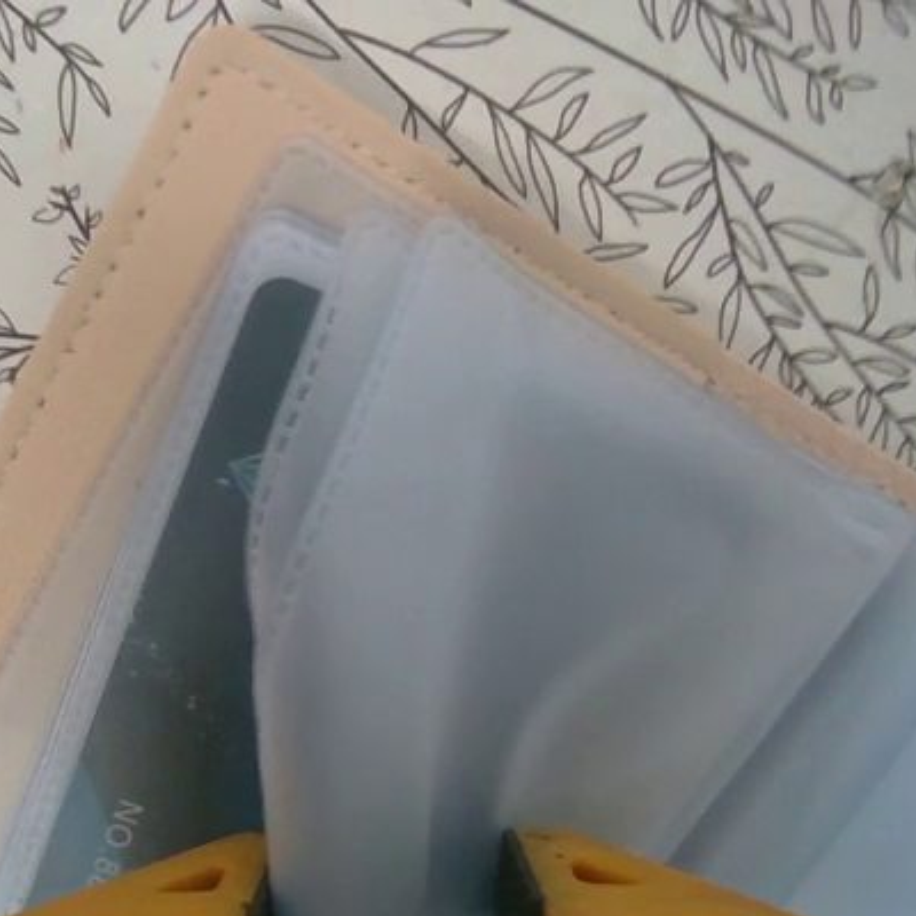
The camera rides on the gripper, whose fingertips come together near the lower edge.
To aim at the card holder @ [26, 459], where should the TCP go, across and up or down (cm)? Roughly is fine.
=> 4 cm left / 4 cm up
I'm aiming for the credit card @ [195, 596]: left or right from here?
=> left
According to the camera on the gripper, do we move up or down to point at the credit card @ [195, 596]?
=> up
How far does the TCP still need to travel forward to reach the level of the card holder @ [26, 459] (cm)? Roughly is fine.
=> 2 cm
